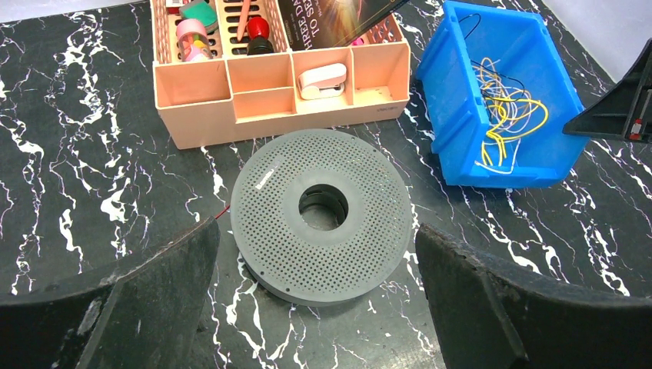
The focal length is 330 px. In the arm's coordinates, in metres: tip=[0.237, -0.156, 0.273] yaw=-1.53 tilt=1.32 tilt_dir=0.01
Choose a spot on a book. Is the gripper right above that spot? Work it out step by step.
Book: at (324, 23)
Where the gripper would land: (290, 289)
Error right in the image ≈ 0.031 m
Error up in the image ≈ 0.342 m
Image right, in the arm's axes = (cos(yaw), sin(yaw)) = (cos(-1.53), sin(-1.53)) = (0.041, -0.999)
Image up, in the arm's axes = (-sin(yaw), cos(yaw)) = (0.999, 0.041)
Move = error right * image right + error up * image up = 0.031 * (0.041, -0.999) + 0.342 * (0.999, 0.041) = (0.343, -0.017) m
New position = tip + move = (0.237, -0.156) + (0.343, -0.017) = (0.580, -0.173) m
Length of the move = sqrt(0.343^2 + (-0.017)^2) = 0.343 m
Lined up (within 0.02 m)? 0.343 >= 0.02, so no
